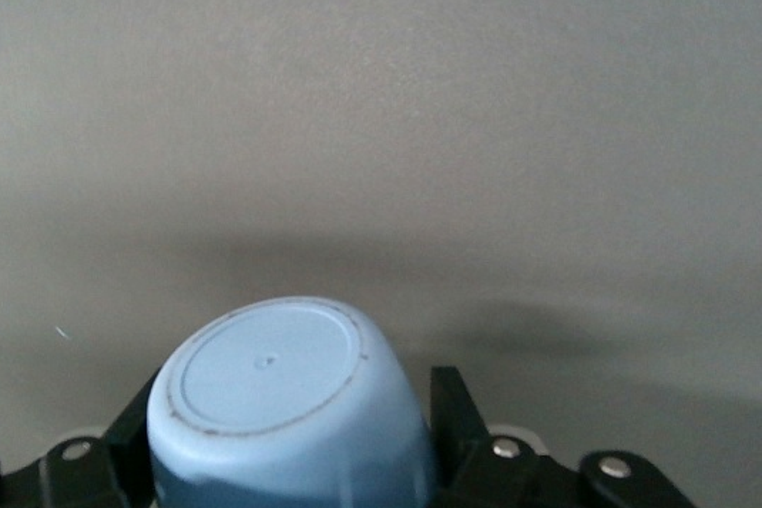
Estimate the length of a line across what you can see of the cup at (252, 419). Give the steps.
Physical span ~ 5.8 cm
Edges: (148, 419), (422, 419)
Span in pixels = 422 - 148 = 274 px
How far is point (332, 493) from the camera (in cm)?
10.2
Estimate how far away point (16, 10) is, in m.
0.317
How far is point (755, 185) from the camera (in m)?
0.169
